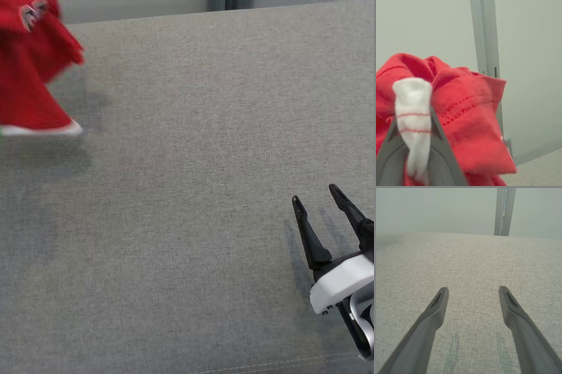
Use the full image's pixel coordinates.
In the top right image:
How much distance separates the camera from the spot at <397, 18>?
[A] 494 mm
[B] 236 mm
[A] 494 mm

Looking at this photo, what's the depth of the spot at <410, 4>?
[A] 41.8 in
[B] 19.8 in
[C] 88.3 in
[B] 19.8 in

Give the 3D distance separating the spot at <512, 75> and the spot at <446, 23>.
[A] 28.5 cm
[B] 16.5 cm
[A] 28.5 cm

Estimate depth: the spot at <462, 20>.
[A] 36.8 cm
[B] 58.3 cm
[B] 58.3 cm

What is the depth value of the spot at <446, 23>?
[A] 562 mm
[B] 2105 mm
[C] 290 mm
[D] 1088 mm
[A] 562 mm

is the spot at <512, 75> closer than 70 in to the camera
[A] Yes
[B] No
[A] Yes

